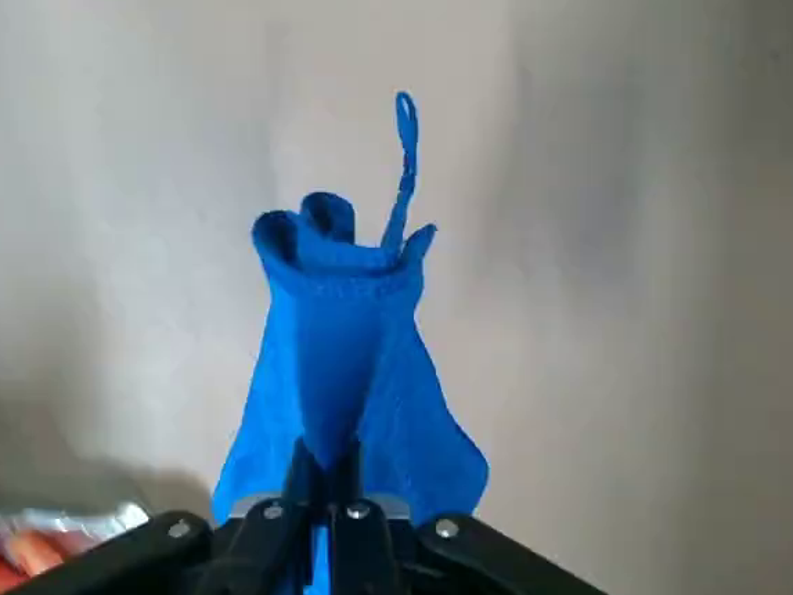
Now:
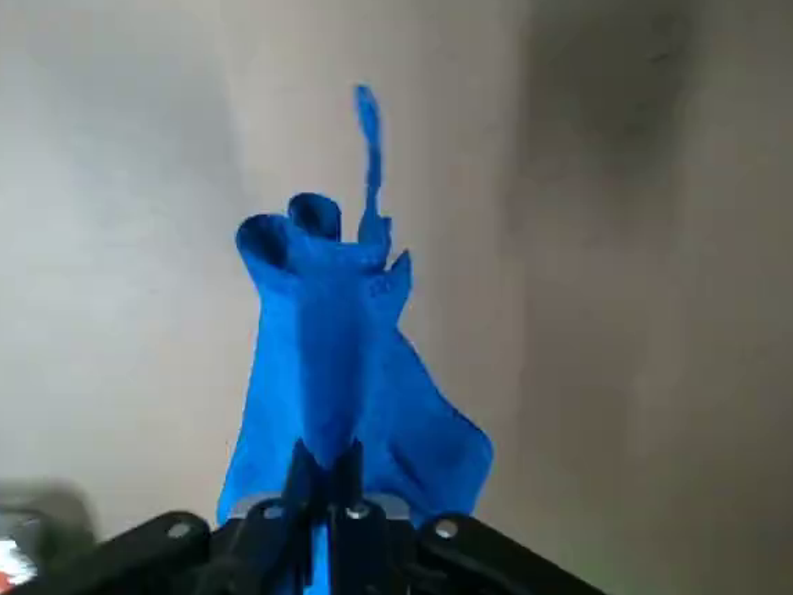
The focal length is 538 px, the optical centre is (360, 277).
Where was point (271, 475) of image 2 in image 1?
moved
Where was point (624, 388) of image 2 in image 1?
out of view
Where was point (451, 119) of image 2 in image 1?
[762, 128]
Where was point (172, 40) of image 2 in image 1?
[462, 40]
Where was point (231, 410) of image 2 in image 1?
hidden
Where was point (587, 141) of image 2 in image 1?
out of view
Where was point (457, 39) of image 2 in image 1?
[783, 38]
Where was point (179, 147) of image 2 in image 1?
[446, 154]
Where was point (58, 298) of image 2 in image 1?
hidden
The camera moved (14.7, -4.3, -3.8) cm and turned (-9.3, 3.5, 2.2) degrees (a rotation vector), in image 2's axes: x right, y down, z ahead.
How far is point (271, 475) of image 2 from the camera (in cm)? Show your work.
In image 1: it moved, so can't triangulate
Depth by eye ≈ 16.5 cm
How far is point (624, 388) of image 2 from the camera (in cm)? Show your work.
In image 1: out of view, so can't triangulate
Depth by eye ≈ 41.8 cm
